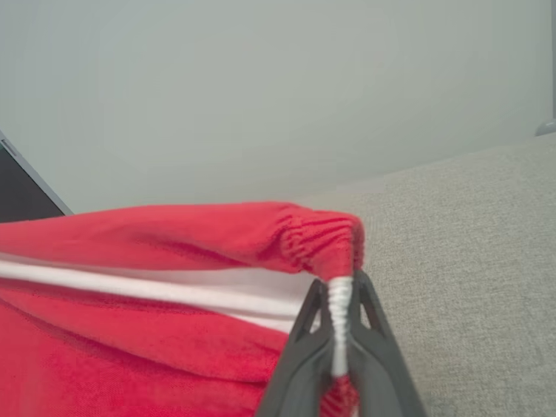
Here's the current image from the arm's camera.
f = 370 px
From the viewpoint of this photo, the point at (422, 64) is 0.51m away.
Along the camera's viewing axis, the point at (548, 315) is 0.15m out.
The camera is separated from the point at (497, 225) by 0.22m.
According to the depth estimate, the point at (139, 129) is 0.69m from the camera.
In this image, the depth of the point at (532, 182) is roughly 0.24m.
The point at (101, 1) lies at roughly 0.57m from the camera.
